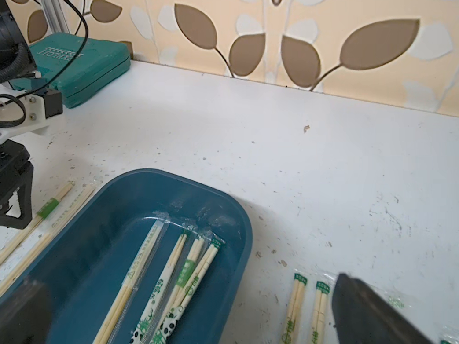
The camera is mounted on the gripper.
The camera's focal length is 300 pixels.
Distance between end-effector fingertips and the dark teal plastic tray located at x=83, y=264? 0.250 m.
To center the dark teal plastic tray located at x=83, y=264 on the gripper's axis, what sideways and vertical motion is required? Left: 0.109 m, down: 0.164 m.
